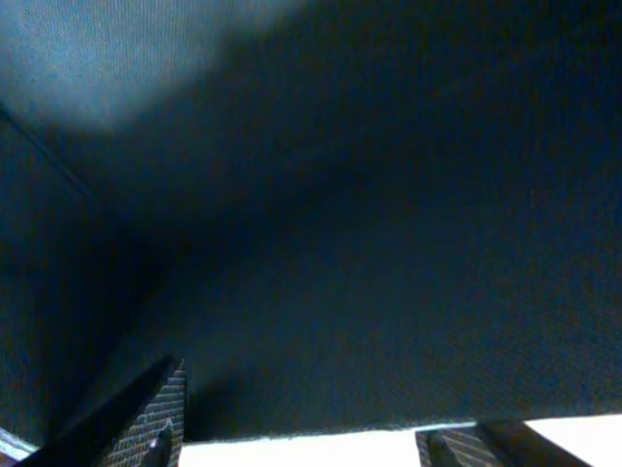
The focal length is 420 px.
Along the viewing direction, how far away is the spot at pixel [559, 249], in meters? 0.072 meters
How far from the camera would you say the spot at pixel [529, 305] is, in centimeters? 6.9 centimeters
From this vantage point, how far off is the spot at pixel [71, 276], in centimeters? 13.6 centimeters
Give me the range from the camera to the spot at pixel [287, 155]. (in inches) 4.9 inches
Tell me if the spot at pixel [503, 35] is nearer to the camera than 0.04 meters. No
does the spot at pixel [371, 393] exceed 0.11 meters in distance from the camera No
